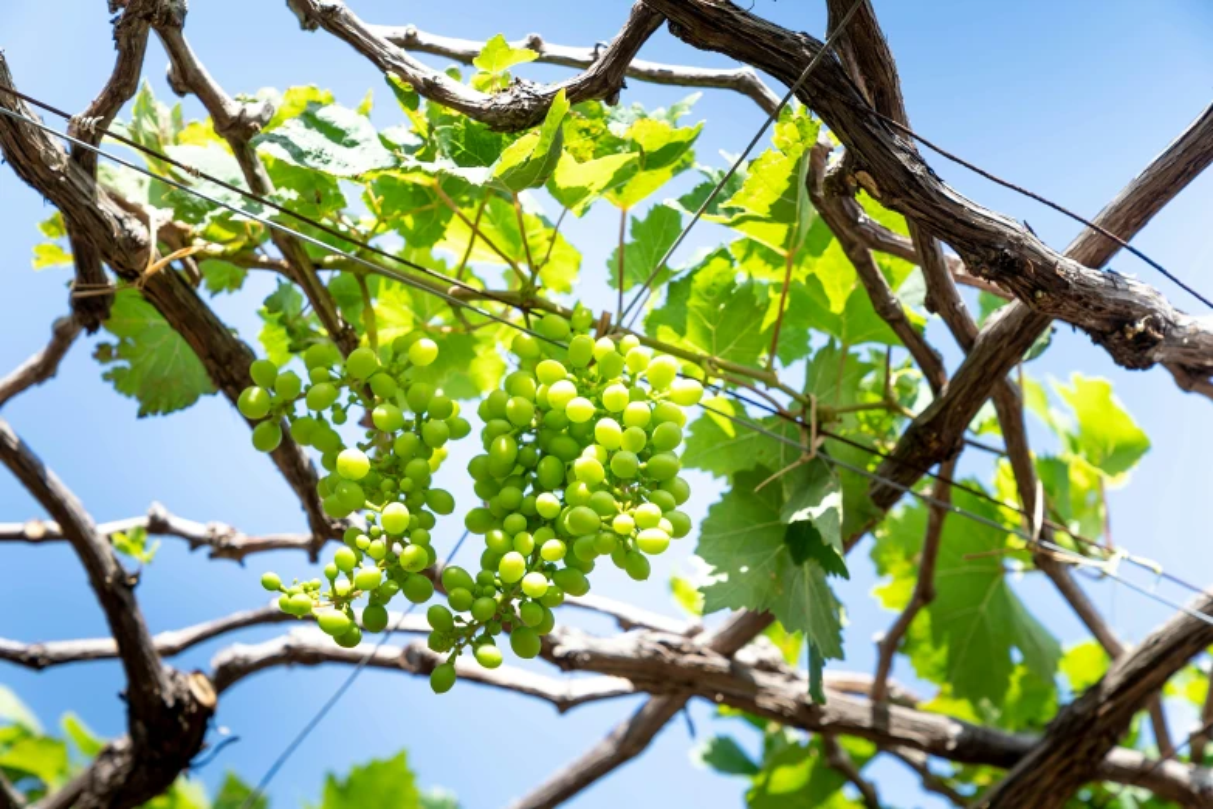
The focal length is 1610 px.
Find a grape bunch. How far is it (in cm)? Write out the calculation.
Pixel: (564, 484)
Edge pixels: (440, 691), (639, 341)
Span in pixels = √((639 - 440)² + (691 - 341)²) = 403 px
Physical span ≈ 22.4 cm
Distance = focal length × physical span / span in pixels = 1610 × 22.4 / 403 = 89.5 cm
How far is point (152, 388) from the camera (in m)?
1.258
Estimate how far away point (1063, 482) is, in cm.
159.1
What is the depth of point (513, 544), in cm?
88.7
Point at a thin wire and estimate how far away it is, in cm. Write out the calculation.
Pixel: (549, 340)
Edge pixels: (0, 107), (1209, 619)
Span in pixels = √((1209 - 0)² + (619 - 107)²) = 1313 px
Physical span ≈ 77.3 cm
Distance = focal length × physical span / span in pixels = 1610 × 77.3 / 1313 = 94.8 cm
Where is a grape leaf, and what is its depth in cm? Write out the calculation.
Pixel: (766, 564)
Edge pixels: (719, 501), (832, 657)
Span in pixels = √((832 - 719)² + (657 - 501)²) = 193 px
Physical span ≈ 13.7 cm
Distance = focal length × physical span / span in pixels = 1610 × 13.7 / 193 = 114.3 cm
